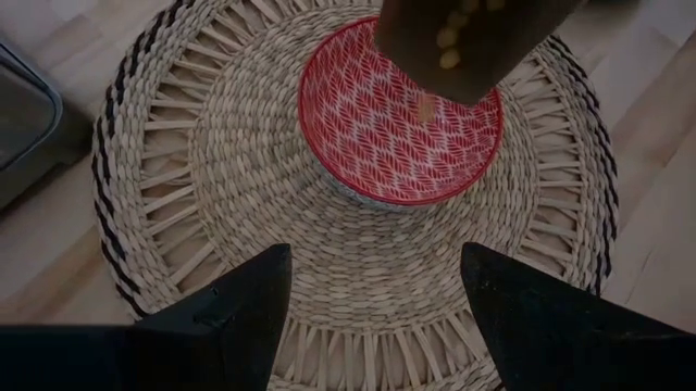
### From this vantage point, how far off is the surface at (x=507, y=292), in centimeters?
It's roughly 8.1 centimeters from the lens.

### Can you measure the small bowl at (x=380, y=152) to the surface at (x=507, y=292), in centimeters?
Looks like 13.5 centimeters.

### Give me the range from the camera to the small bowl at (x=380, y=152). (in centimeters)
Approximately 20.5 centimeters.

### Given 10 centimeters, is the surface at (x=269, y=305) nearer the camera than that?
Yes.

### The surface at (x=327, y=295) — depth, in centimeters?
It's 23.0 centimeters away.

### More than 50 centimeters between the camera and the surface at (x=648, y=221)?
No.

